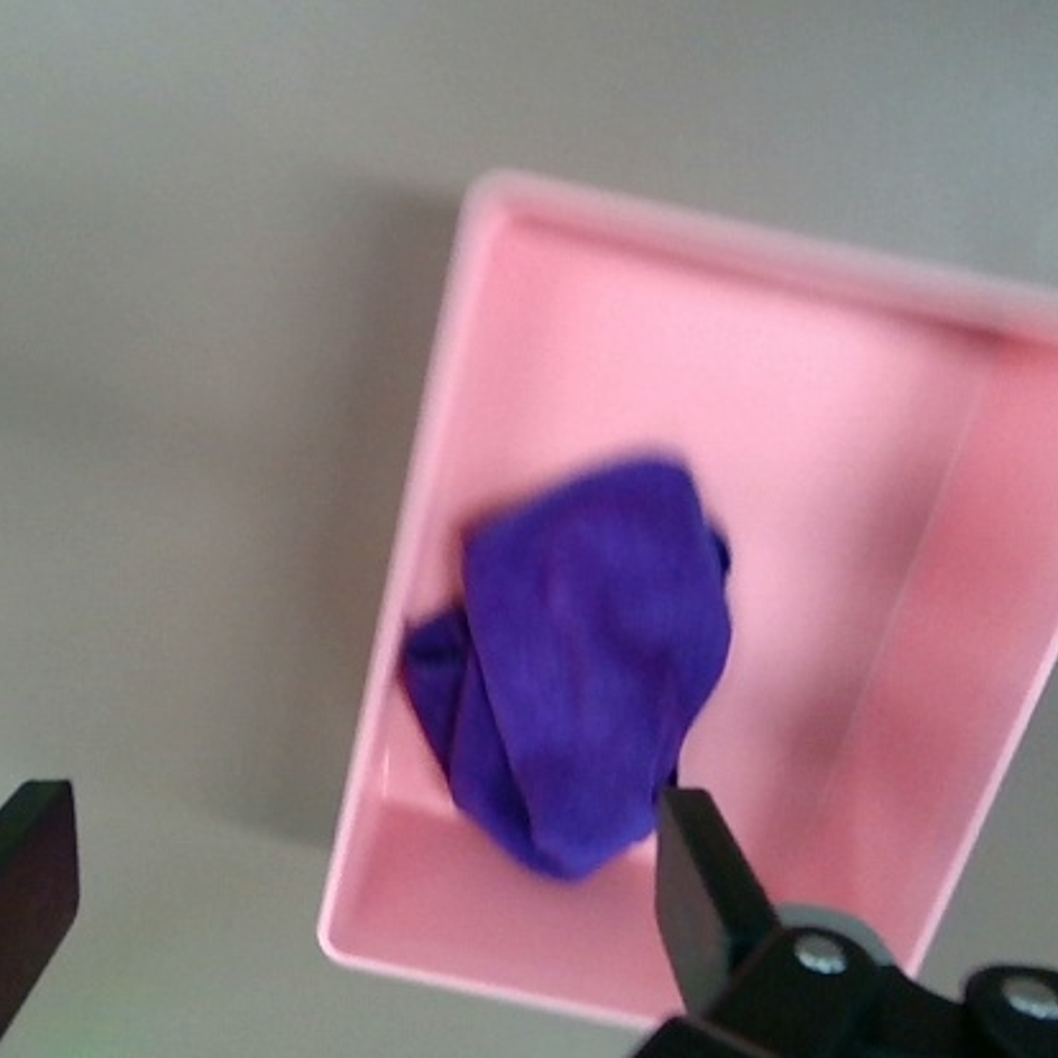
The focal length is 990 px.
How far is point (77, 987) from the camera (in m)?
0.554
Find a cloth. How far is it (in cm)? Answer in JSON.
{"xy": [558, 686], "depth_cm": 45.7}
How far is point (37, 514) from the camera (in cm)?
47.2
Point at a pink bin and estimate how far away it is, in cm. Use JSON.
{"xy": [916, 443], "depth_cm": 43.9}
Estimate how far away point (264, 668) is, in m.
0.490
